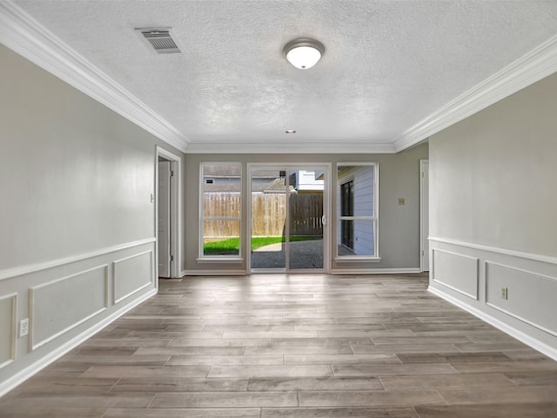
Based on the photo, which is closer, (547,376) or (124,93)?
(547,376)

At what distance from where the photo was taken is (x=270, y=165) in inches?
229

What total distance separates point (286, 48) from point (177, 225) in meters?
4.05

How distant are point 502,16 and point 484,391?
2537mm

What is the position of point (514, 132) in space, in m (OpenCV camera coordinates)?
(2.31, -0.75, 2.89)

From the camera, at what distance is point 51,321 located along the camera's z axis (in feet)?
8.21

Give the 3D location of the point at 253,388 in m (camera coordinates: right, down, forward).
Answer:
(-0.18, 1.24, 2.09)

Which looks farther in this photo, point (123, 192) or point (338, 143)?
point (338, 143)

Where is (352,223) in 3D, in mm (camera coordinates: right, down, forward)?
(1482, 292, 5953)

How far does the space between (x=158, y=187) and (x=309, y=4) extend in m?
3.95

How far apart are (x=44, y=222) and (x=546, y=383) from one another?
3941mm

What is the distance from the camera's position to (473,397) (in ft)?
6.43

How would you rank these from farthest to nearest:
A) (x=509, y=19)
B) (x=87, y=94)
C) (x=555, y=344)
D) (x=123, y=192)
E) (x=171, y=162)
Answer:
1. (x=171, y=162)
2. (x=123, y=192)
3. (x=87, y=94)
4. (x=555, y=344)
5. (x=509, y=19)

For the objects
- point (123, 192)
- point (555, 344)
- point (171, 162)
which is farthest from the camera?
point (171, 162)

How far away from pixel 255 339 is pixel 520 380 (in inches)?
83.3

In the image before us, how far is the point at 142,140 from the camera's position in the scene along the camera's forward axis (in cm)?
412

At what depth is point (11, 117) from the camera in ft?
6.94

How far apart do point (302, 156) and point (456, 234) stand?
299cm

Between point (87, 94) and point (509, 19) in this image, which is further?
point (87, 94)

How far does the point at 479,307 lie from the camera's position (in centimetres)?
342

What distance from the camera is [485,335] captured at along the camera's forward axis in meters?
2.91

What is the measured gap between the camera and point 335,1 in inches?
73.0

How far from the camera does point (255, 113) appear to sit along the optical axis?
397 cm
